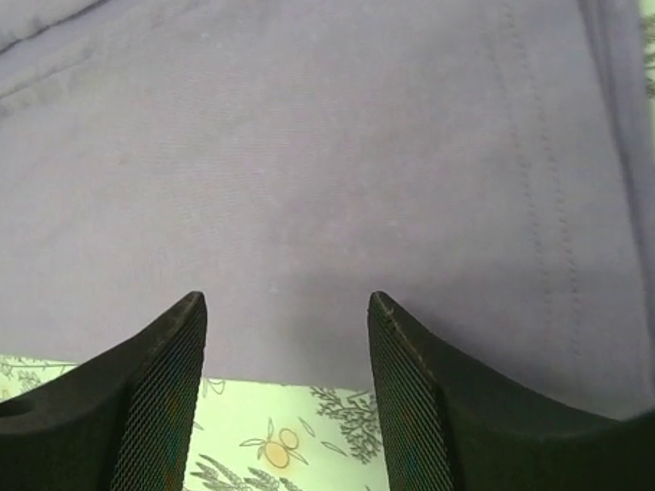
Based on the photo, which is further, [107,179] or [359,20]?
[107,179]

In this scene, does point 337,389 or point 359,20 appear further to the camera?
point 337,389

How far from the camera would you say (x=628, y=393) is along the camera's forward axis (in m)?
0.138

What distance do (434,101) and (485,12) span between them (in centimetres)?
2.4

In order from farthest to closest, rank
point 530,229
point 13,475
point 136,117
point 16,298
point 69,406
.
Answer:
point 16,298, point 136,117, point 530,229, point 69,406, point 13,475

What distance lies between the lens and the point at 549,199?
137 millimetres

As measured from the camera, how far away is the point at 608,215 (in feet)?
0.430

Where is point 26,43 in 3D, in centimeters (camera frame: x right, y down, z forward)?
(-13.7, -9.2, 24.5)

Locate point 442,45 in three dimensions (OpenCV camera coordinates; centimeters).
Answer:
(2.9, -5.0, 14.2)

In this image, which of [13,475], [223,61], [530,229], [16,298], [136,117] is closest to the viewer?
[13,475]

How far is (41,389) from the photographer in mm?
83

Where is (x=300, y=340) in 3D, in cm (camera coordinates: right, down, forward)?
(-0.9, 3.2, 19.1)

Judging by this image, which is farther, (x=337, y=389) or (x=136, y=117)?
(x=136, y=117)

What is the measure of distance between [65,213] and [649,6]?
23.5cm

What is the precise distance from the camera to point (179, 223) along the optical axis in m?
0.212

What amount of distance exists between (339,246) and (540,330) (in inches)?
2.40

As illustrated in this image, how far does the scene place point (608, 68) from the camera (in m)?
0.124

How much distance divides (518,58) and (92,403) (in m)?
0.116

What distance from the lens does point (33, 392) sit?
81 mm

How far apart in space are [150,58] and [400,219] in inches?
4.43

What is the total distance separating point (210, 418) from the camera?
0.749ft

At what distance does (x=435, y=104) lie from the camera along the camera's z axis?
0.147 metres

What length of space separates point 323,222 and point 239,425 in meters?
0.095
